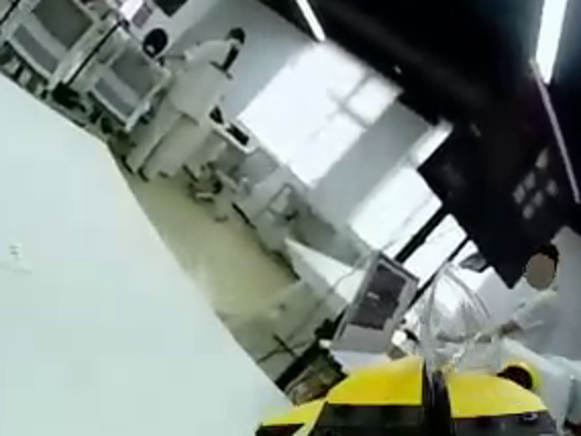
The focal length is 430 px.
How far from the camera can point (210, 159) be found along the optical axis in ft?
15.98

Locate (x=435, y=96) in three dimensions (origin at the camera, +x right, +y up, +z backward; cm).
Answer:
(160.5, 137.3, -454.0)

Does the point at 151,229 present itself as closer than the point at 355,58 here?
Yes

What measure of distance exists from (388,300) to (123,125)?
2.73m

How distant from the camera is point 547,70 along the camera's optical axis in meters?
2.14

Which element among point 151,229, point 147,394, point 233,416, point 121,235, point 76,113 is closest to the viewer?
point 147,394

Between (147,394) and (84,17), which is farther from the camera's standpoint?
(84,17)

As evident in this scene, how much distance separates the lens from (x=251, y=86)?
227.90 inches

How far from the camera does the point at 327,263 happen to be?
108.33 inches

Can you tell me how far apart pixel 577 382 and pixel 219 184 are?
4.82 meters

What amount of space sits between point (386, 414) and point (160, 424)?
517 mm

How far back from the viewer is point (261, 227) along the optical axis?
5197 mm

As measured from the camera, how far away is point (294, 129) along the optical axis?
5491mm

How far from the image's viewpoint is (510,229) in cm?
95.6

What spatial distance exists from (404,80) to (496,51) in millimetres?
1845

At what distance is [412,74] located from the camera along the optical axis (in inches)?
178.03

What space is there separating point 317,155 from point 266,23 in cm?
235.2

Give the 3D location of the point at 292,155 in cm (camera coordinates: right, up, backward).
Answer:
(1.8, 76.9, -540.8)

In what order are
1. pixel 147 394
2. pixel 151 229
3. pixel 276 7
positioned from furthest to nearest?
pixel 276 7 → pixel 151 229 → pixel 147 394

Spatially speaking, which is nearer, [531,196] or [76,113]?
[531,196]

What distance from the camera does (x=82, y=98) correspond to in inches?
123.73

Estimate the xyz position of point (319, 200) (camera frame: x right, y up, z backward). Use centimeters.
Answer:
(34.3, 20.8, -518.9)

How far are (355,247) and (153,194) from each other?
2355mm
